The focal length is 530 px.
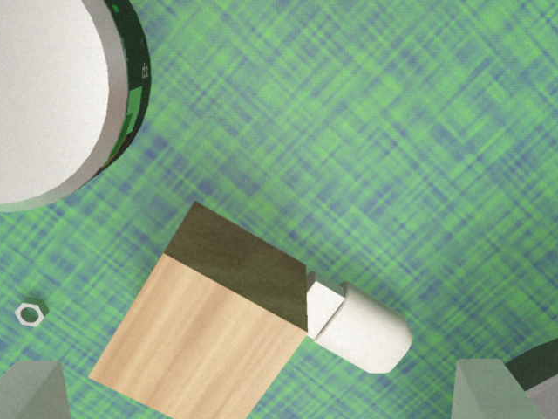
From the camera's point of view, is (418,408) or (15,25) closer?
(15,25)

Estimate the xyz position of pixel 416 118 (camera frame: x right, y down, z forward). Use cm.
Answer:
(4.9, -3.2, 18.7)

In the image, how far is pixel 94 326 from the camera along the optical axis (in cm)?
21.9

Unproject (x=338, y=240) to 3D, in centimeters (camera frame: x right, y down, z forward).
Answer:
(2.3, 1.2, 20.3)

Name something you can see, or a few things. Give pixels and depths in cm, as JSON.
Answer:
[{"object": "can", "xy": [38, 97], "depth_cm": 15.5}, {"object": "nut", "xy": [27, 316], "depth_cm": 21.5}, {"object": "block", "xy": [208, 323], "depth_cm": 16.1}, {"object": "plug", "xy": [356, 325], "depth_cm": 19.4}]

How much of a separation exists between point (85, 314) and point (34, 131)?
8.7 centimetres

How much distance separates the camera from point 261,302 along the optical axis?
0.161 m

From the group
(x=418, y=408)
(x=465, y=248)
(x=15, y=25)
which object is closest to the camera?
(x=15, y=25)

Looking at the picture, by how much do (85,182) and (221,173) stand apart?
4.8 cm

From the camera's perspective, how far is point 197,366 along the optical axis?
6.52 inches

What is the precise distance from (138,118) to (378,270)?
10.4cm

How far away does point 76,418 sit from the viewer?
0.233m

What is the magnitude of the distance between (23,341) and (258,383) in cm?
11.1

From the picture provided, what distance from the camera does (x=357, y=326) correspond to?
7.63 inches

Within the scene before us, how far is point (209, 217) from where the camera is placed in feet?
0.636

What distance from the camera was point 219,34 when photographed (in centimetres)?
18.1

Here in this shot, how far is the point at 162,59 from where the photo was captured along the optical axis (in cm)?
18.4
